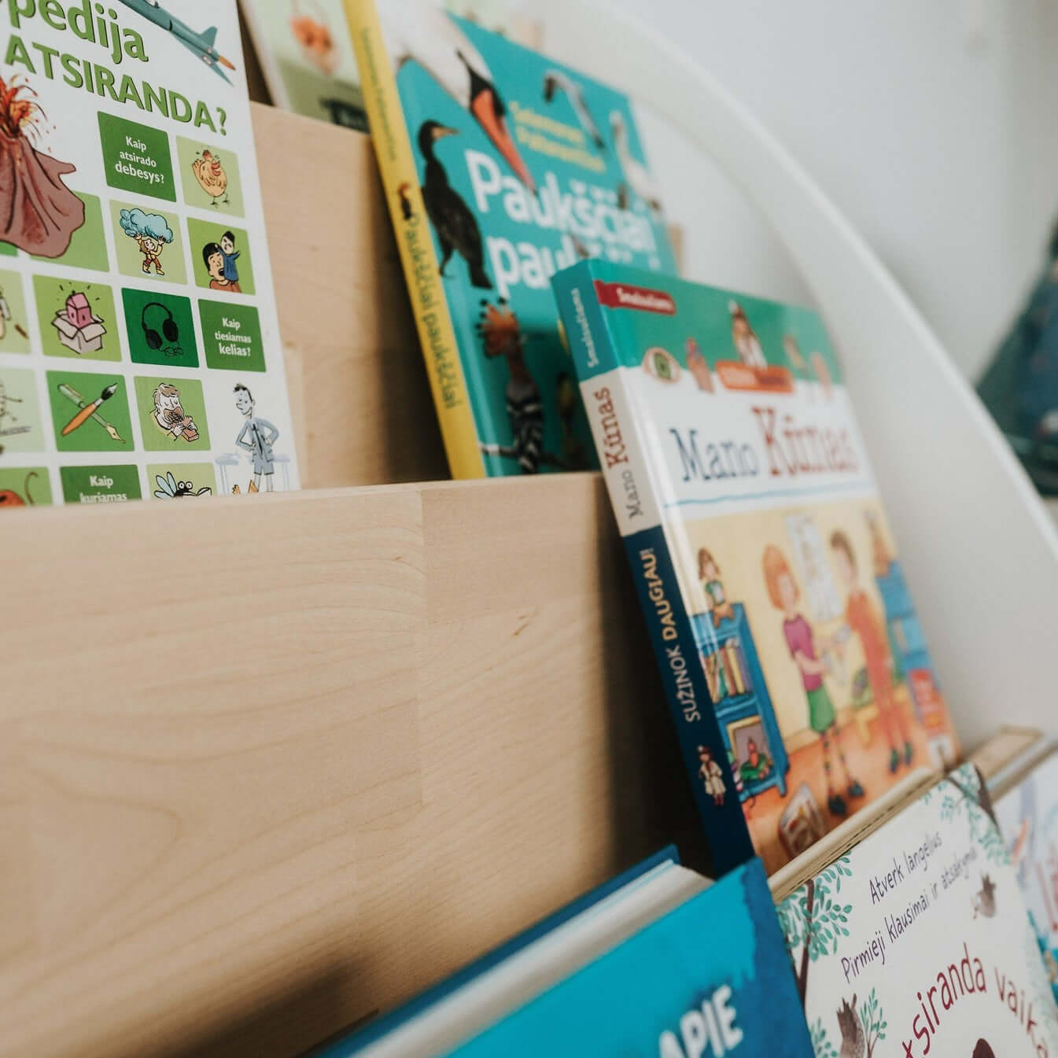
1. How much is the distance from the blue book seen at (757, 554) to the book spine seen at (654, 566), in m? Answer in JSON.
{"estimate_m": 0.06}
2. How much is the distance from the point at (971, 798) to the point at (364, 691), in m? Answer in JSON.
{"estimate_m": 0.26}
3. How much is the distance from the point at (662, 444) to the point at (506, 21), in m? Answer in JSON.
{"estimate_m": 0.27}
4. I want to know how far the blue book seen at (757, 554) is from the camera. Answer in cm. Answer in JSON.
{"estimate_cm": 58}
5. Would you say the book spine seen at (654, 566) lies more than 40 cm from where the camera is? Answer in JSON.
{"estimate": true}
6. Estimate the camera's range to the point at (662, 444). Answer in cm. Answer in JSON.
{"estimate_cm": 54}
